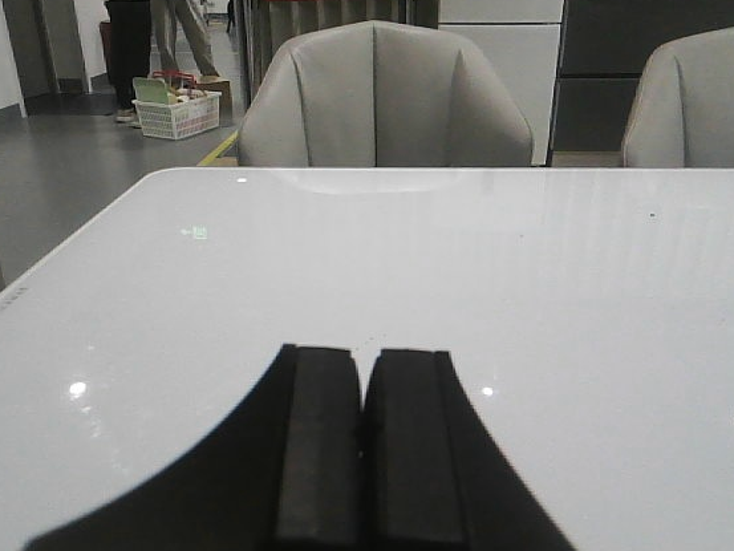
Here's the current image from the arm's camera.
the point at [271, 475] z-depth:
7.9 cm
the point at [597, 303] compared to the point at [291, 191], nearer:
The point at [597, 303]
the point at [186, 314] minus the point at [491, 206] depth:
-21.9 cm
